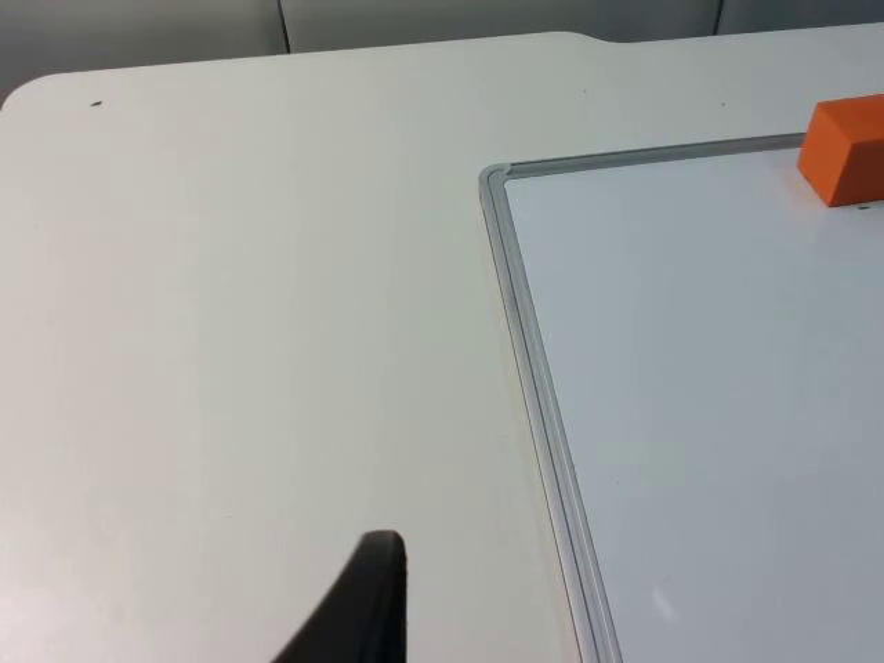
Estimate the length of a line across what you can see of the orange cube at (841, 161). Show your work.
Actual span ~ 6.8 cm
Edges: (841, 100), (841, 205)
Span in pixels = 205 - 100 = 105 px
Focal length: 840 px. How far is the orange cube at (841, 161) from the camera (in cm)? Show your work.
Depth = focal length * actual span / span in pixels = 840 * 6.8 / 105 = 54.4 cm
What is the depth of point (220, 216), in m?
0.599
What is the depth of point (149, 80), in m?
0.729
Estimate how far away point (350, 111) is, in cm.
68.3
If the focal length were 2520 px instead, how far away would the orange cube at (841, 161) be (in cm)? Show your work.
Depth = focal length * actual span / span in pixels = 2520 * 6.8 / 105 = 163.2 cm
